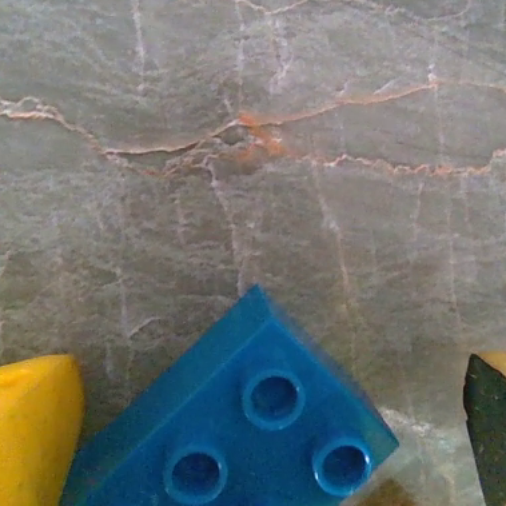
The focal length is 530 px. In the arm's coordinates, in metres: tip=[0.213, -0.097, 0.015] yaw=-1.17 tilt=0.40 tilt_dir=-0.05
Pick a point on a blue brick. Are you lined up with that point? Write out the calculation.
Blue brick: at (232, 433)
Going straight down, the gripper lands at: (265, 381)
Error right in the image ~ -0.008 m
Error up in the image ~ 0.000 m
Image right, in the arm's axes = (cos(yaw), sin(yaw)) = (cos(-1.17), sin(-1.17)) = (0.390, -0.921)
Image up, in the arm's axes = (-sin(yaw), cos(yaw)) = (0.921, 0.390)
Move = error right * image right + error up * image up = -0.008 * (0.390, -0.921) + 0.000 * (0.921, 0.390) = (-0.003, 0.007) m
New position = tip + move = (0.213, -0.097) + (-0.003, 0.007) = (0.210, -0.090) m
Length of the move = sqrt((-0.003)**2 + 0.007**2) = 0.008 m
Lined up (within 0.02 m)? 0.008 < 0.02, so yes
